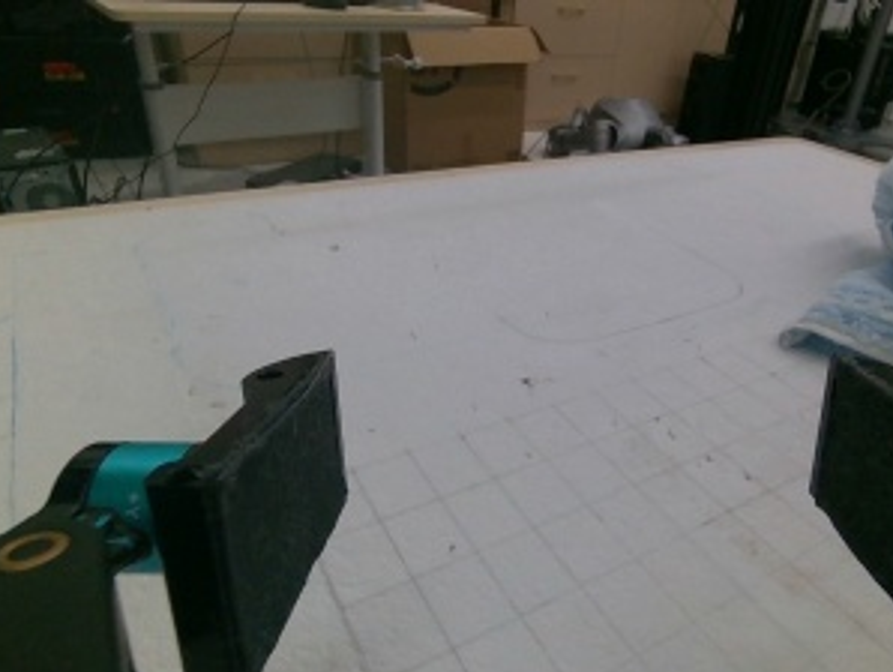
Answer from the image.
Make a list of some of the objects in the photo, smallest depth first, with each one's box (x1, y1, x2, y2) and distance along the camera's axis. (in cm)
white desk: [93, 0, 485, 195]; 196.7 cm
brown cardboard box: [384, 24, 542, 171]; 237.7 cm
black computer tower: [677, 54, 734, 144]; 268.4 cm
beige filing cabinet: [515, 0, 734, 129]; 289.2 cm

